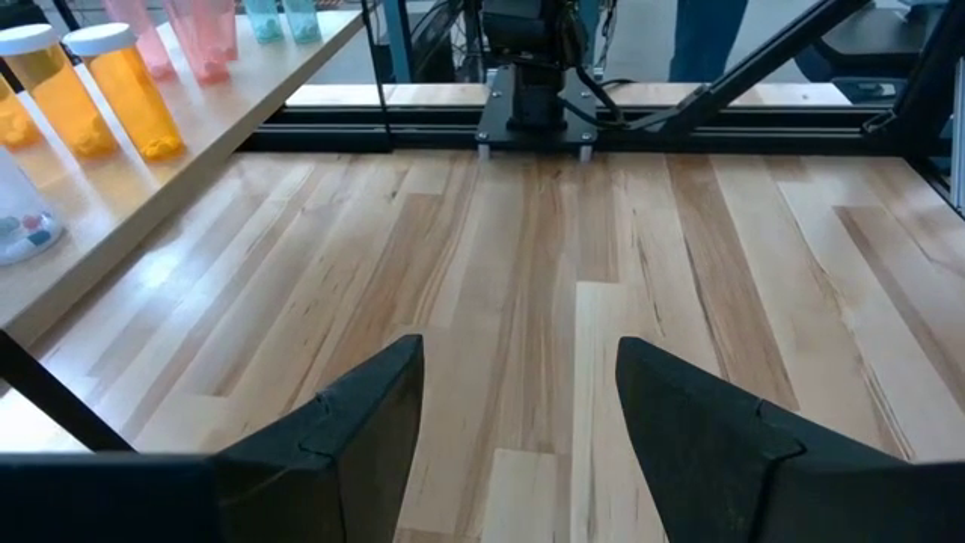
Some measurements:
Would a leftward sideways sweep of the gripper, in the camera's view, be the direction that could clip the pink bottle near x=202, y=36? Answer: yes
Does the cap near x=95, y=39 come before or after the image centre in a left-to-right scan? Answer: before
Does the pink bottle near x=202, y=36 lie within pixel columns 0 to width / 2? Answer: yes
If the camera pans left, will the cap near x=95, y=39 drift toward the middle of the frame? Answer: yes
